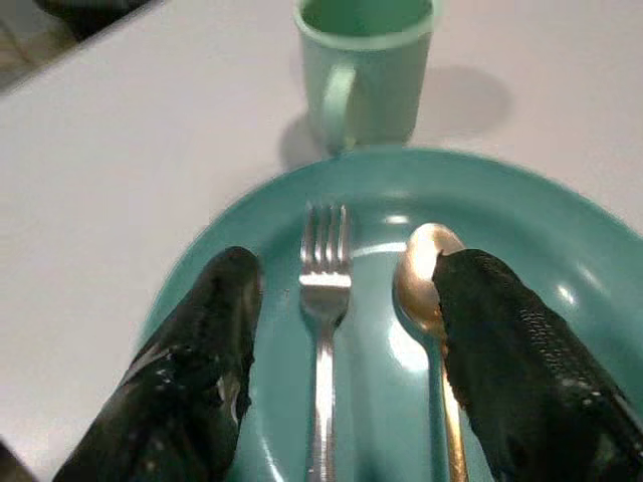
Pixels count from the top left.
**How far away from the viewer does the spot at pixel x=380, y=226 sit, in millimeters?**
206 mm.

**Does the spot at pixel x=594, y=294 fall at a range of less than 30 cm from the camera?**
Yep.

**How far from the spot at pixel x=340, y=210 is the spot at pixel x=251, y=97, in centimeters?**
15.0 cm.

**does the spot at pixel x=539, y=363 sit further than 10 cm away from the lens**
Nope.

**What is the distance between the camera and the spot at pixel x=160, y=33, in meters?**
0.377 m.

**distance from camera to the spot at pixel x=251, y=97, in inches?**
12.1 in.

